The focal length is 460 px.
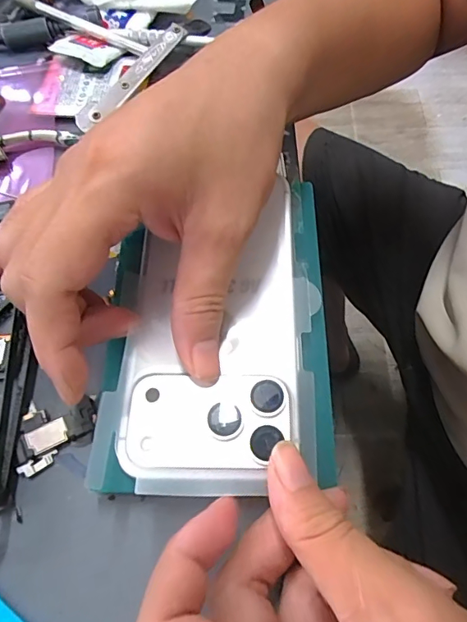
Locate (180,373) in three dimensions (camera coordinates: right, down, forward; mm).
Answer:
(-24, 28, 209)

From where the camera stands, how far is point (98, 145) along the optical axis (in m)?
0.17

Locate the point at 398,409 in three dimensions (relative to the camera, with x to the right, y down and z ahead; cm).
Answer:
(33.8, 19.9, 94.0)

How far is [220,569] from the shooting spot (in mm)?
175

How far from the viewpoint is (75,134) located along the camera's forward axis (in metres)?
0.29

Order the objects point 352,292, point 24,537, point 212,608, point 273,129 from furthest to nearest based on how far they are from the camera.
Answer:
point 352,292 → point 24,537 → point 273,129 → point 212,608

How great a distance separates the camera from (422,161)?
3.987ft

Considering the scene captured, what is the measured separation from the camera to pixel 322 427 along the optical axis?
8.03 inches

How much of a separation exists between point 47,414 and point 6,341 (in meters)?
0.04

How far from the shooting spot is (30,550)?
0.683ft

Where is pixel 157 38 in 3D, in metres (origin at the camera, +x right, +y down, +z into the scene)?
(-0.055, -0.198, 0.324)

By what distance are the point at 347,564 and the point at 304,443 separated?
53 millimetres

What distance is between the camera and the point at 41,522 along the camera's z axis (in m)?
0.21

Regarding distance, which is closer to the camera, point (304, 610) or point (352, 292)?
point (304, 610)

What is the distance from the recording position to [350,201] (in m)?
0.57

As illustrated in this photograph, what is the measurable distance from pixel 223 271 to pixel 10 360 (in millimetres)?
121

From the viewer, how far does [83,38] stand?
0.33 metres

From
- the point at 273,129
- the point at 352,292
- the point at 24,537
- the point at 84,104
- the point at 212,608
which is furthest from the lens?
the point at 352,292

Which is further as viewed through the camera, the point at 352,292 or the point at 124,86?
the point at 352,292

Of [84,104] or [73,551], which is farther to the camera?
[84,104]

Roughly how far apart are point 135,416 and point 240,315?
0.217 feet

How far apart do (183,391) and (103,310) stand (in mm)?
50

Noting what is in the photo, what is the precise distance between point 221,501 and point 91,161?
0.448ft
